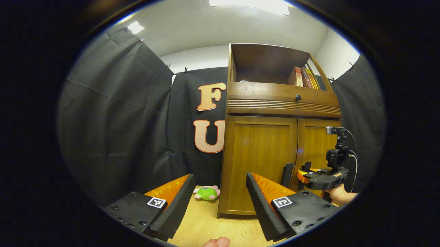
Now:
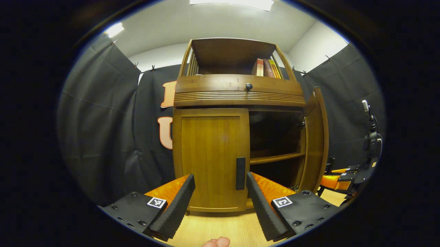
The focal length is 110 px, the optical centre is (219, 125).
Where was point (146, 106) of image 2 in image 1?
[181, 108]
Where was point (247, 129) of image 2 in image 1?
[295, 138]
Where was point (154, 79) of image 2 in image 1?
[188, 81]
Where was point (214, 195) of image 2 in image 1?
hidden
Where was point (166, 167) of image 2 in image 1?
[196, 170]
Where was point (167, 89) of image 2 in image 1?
[204, 92]
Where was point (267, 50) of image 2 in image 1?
[302, 58]
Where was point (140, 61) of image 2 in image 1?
[172, 62]
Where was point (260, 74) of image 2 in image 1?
[300, 83]
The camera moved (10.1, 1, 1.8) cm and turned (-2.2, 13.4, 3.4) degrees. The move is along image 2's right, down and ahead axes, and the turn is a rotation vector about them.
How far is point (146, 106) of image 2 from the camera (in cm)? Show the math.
Same point in image 1: (181, 108)
Lens distortion: too large to triangulate
Depth by eye ≈ 90.8 cm
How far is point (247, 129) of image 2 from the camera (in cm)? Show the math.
Same point in image 1: (295, 138)
Lens distortion: too large to triangulate
Depth by eye ≈ 37.8 cm
